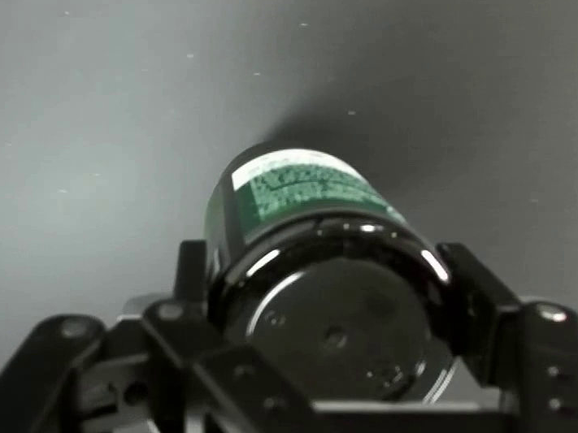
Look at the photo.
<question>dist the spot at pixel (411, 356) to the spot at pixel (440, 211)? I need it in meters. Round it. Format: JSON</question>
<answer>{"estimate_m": 0.18}</answer>
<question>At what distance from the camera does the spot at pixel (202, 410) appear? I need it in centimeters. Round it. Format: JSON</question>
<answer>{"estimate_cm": 10}</answer>
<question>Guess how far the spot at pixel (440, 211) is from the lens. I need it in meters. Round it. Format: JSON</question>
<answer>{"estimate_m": 0.32}</answer>
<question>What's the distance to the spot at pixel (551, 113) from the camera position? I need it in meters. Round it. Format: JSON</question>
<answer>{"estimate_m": 0.31}</answer>
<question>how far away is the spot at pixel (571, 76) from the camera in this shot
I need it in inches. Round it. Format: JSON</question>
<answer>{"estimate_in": 12}</answer>
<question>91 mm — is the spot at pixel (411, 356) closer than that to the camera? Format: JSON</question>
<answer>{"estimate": false}</answer>
